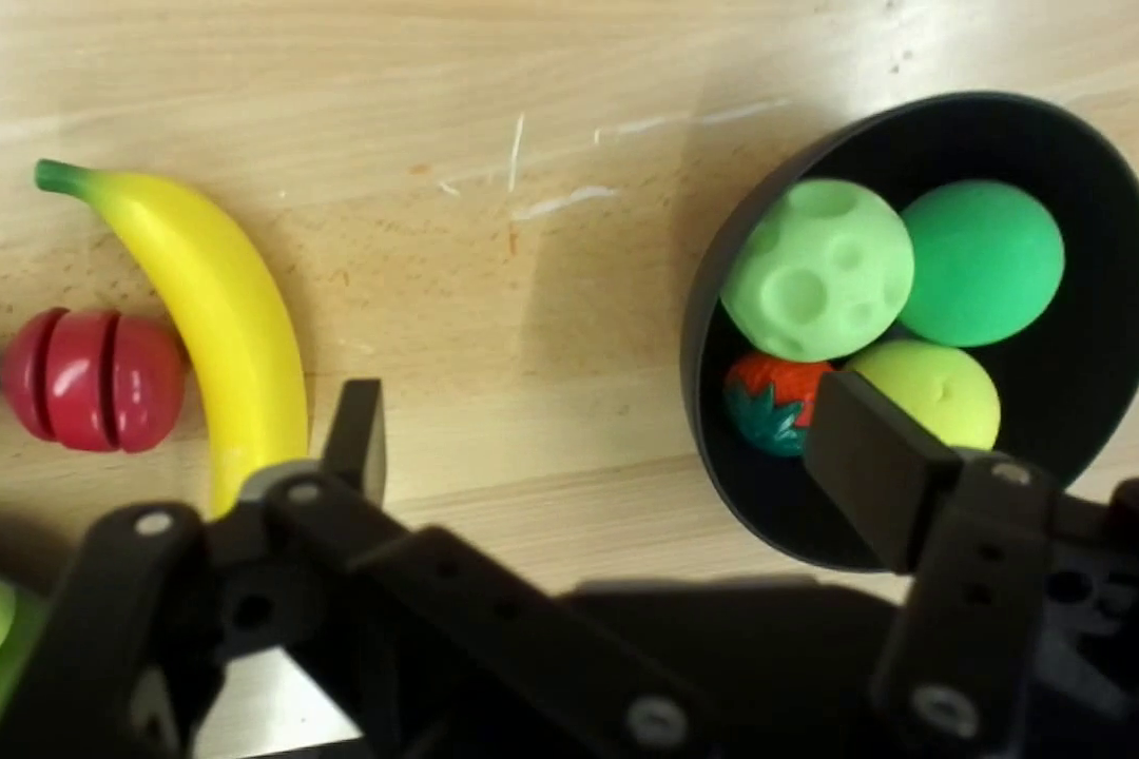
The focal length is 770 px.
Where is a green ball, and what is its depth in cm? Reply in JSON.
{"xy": [981, 265], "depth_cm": 26.7}
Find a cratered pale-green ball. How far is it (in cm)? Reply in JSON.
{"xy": [817, 270], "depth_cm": 25.7}
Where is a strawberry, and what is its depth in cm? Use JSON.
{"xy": [773, 401], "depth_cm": 29.3}
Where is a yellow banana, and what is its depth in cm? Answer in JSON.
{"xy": [232, 317], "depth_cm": 26.1}
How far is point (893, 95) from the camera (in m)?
0.293
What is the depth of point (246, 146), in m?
0.286
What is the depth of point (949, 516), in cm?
9.7
